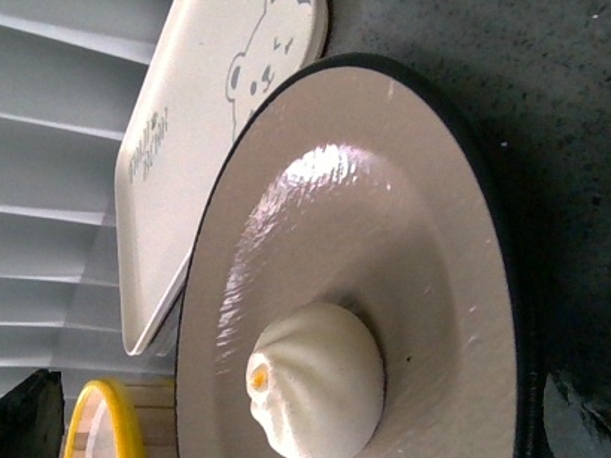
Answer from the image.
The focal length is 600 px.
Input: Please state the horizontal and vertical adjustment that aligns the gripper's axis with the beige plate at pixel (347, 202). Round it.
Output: right 1in; down 1in
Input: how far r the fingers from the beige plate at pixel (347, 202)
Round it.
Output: 6in
